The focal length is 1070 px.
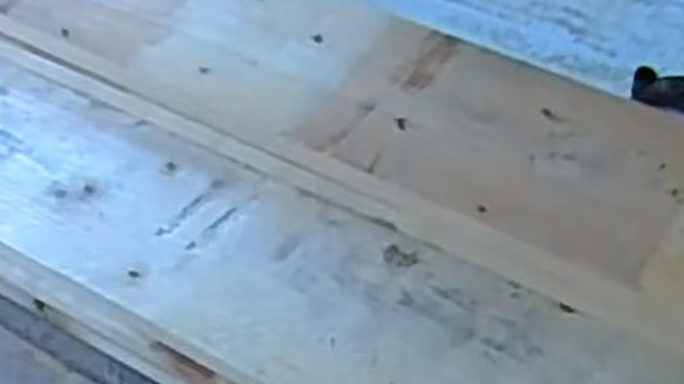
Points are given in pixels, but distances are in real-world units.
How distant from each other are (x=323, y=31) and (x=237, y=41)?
0.059m

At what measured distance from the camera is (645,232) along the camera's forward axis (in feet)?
1.930

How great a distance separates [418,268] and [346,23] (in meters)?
0.196

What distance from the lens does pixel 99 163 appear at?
738 millimetres

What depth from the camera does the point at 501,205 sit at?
61.8 centimetres

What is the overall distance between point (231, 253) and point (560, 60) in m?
0.358

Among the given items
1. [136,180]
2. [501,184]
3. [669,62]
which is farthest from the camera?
[669,62]

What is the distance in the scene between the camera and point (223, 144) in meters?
0.727

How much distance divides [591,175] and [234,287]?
0.224 meters

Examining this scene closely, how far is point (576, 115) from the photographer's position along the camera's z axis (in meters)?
0.662

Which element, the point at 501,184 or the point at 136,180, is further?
the point at 136,180

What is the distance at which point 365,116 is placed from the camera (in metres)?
0.670

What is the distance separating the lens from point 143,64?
741 mm

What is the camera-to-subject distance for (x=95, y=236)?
691 mm

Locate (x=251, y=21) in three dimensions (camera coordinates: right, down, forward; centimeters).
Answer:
(-6.3, -11.8, 75.0)

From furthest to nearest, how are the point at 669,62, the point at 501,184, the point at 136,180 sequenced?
the point at 669,62 → the point at 136,180 → the point at 501,184

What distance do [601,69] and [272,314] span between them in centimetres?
38.8

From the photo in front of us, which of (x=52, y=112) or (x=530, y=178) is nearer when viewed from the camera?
(x=530, y=178)

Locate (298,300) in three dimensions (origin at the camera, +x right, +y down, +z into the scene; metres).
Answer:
(-0.026, 0.065, 0.637)

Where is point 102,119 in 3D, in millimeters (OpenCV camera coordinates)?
(-170, -51, 764)

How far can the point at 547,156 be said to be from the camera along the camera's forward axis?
2.100 ft

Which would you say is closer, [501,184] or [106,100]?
[501,184]

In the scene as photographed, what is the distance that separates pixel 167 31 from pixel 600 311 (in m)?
0.355
